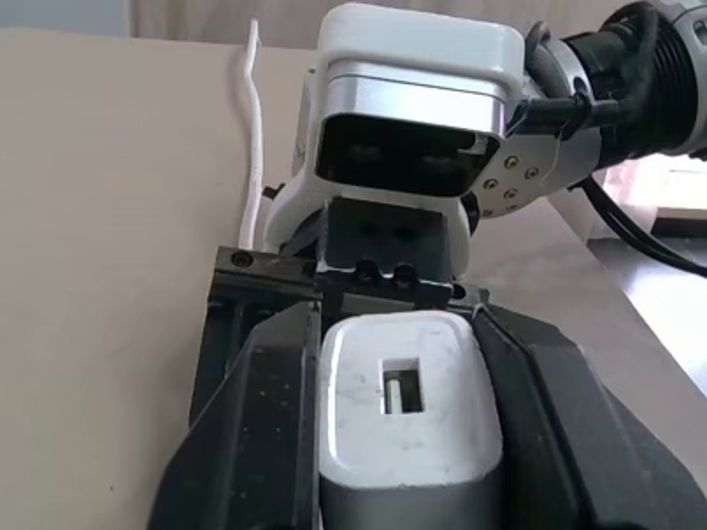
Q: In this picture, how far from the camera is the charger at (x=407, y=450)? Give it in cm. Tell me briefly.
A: The charger at (x=407, y=450) sits 7.7 centimeters from the camera.
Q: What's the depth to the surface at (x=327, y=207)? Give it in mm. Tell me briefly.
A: From where the picture was taken, the surface at (x=327, y=207) is about 184 millimeters away.
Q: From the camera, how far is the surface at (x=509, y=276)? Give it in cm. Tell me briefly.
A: The distance from the camera to the surface at (x=509, y=276) is 32.1 centimeters.
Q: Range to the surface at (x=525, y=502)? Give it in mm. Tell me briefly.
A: In camera coordinates, the surface at (x=525, y=502) has a depth of 72 millimeters.
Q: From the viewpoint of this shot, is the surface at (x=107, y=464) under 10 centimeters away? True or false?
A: False
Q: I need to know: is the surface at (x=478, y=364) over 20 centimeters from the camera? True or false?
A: False
